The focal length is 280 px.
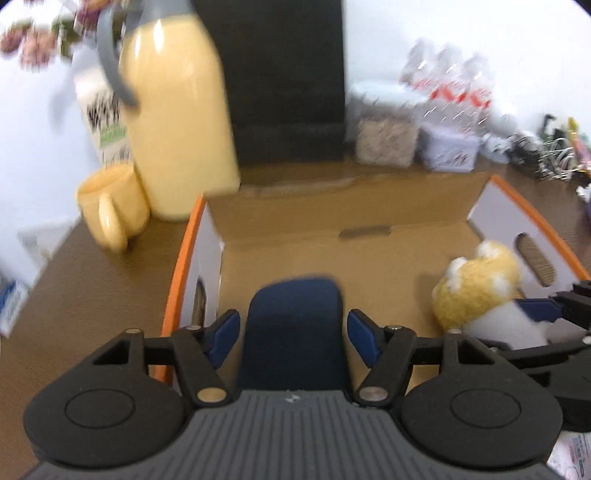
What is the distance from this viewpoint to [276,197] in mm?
258

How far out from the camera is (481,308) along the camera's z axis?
0.512 ft

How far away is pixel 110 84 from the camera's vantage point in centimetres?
19.8

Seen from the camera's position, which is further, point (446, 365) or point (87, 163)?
point (87, 163)

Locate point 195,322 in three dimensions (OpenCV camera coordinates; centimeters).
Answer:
(-6.7, 5.1, 17.4)

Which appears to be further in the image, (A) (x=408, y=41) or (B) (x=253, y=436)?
(A) (x=408, y=41)

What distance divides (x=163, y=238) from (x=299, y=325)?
22.1 centimetres

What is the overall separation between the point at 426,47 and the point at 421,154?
216 millimetres

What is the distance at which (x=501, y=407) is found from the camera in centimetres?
4.3

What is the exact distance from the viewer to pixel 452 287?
0.177 meters

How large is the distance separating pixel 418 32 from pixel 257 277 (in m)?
0.527

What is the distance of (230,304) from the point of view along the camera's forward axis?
23.7 centimetres

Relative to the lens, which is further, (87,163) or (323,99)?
(87,163)

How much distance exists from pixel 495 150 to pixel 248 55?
21.11 inches

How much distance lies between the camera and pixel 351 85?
14.97 inches

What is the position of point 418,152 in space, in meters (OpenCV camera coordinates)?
(0.225, -0.170, 0.439)

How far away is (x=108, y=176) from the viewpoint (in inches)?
12.58

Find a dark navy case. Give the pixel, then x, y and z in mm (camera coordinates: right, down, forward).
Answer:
(296, 332), at (2, 59, 184)
